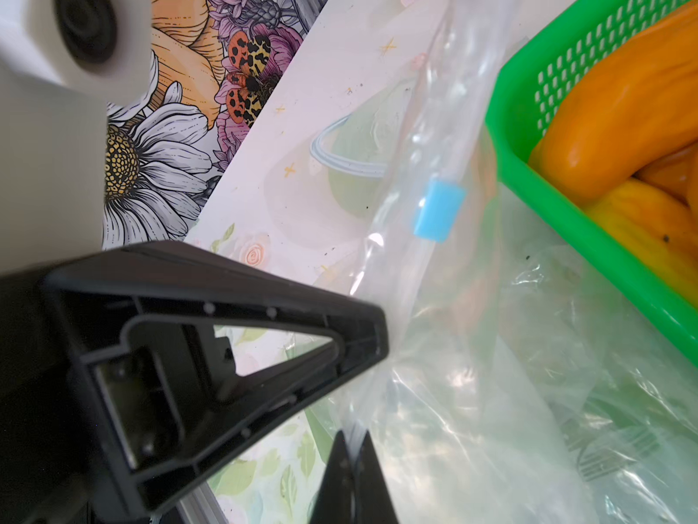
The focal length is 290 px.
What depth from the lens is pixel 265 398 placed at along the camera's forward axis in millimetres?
86

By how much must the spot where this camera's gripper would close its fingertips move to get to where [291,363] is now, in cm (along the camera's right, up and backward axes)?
(-2.0, 2.4, 0.0)

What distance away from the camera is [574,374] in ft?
0.681

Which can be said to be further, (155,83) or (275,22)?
(275,22)

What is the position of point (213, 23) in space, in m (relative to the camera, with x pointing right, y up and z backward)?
(-0.214, 0.350, -0.479)

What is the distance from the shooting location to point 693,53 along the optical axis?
157 millimetres

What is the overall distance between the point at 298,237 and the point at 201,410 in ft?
1.006

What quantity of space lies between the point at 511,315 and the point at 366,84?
346 millimetres

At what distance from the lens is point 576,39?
0.216 metres

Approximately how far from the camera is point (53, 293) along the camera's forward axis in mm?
66

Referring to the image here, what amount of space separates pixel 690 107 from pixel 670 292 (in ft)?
0.338

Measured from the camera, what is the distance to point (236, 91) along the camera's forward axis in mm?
534

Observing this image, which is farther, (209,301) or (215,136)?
(215,136)

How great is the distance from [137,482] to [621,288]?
0.682 ft

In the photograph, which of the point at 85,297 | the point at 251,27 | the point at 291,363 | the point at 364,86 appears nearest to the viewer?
the point at 85,297

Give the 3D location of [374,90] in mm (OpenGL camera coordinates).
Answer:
(35, 219, -412)

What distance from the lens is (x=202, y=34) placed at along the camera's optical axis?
47.4 cm

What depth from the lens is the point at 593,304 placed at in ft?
0.716

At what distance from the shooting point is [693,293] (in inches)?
6.44

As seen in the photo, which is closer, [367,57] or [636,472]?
[636,472]

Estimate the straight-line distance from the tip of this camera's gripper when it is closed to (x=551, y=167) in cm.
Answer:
19.6

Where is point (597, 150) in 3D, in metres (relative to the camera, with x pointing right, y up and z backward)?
(0.148, 0.062, -0.176)

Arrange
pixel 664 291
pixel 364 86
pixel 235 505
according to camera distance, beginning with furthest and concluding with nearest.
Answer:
1. pixel 364 86
2. pixel 235 505
3. pixel 664 291

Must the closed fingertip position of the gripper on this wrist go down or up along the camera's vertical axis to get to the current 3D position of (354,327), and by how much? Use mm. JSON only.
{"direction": "up", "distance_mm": 36}

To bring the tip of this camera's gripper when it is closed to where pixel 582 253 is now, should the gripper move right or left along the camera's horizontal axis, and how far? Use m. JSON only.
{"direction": "right", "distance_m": 0.124}

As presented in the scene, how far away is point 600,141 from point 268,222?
36.5cm

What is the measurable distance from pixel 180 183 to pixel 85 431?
1.737 ft
